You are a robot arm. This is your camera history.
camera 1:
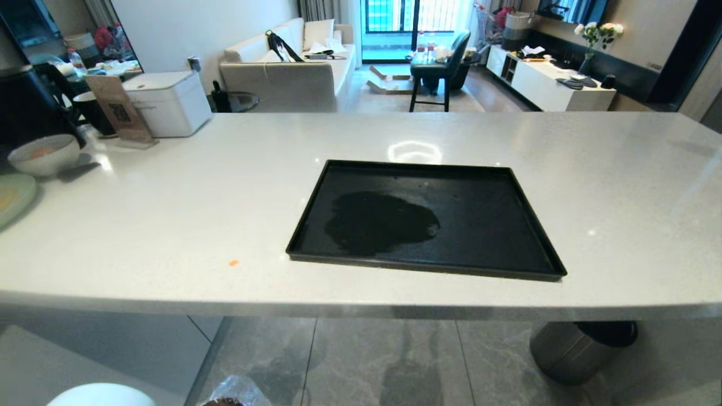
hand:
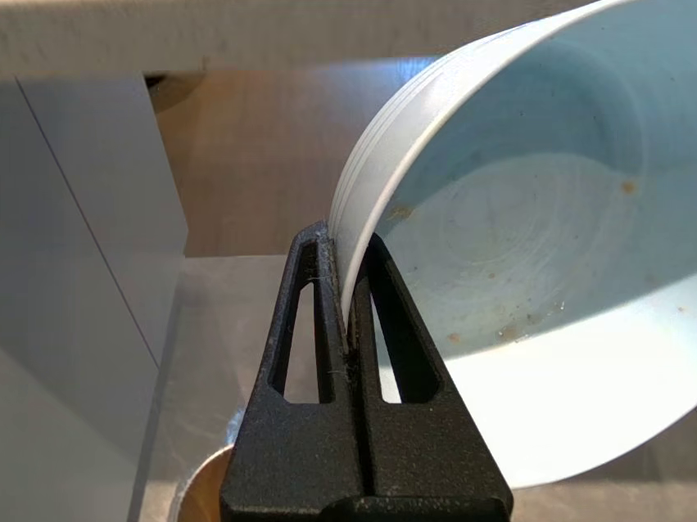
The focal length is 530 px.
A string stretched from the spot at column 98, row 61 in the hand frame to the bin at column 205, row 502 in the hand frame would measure 52.2 centimetres.
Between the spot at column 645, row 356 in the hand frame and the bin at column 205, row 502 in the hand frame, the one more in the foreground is the spot at column 645, row 356 in the hand frame.
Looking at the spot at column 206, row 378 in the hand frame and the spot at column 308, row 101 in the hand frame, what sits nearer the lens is the spot at column 206, row 378 in the hand frame.
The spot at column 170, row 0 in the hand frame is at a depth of 21.5 centimetres.
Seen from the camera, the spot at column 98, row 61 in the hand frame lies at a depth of 22.9 centimetres.
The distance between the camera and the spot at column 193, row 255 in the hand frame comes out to 109.7 centimetres.
